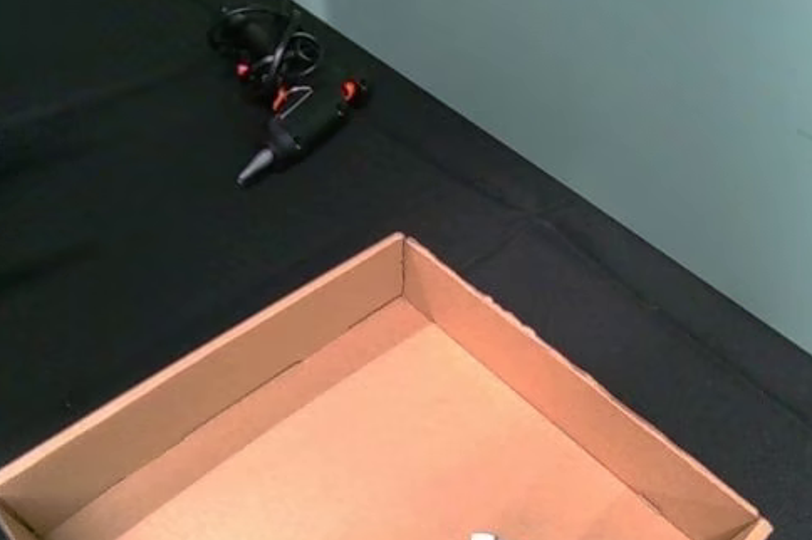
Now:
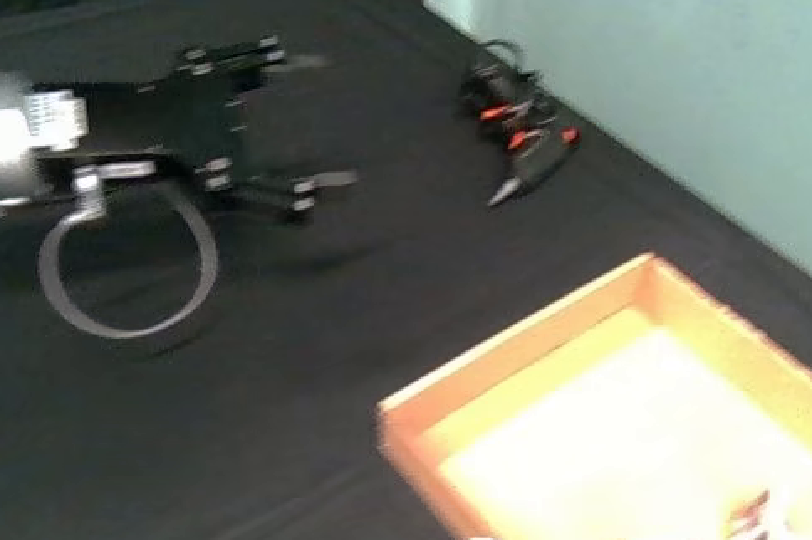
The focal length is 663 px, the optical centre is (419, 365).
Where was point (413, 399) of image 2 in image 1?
[32, 470]
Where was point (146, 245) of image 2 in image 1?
out of view
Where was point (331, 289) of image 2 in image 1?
[7, 311]
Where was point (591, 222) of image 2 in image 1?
[369, 193]
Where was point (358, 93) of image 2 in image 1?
[102, 54]
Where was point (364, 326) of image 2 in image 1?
[42, 357]
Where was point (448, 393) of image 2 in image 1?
[106, 449]
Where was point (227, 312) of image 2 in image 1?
out of view
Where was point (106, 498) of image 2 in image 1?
out of view
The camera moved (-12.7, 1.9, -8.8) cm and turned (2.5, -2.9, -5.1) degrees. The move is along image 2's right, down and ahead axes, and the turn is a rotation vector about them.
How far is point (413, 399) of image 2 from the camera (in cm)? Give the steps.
Match in image 1: (32, 470)
Lens distortion: small
Corrected for the turn = (32, 470) rotated by (-2.5, 2.9, 5.1) degrees = (65, 464)
Disparity in x = 65 − 413 = -348 px
Pixels from centre = 65 − 419 = -354 px
Depth = (focal length × move right − pixels from centre × move ahead) / disparity = (663 × (-12.7) − (-354) × (-8.8)) / (-348) = (-8420.1 − 3115.2) / (-348) = -11535.3 / (-348) = 33.1 cm
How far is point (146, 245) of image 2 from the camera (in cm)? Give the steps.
Match in image 1: out of view, so can't triangulate
Estimated depth ≈ 43.1 cm
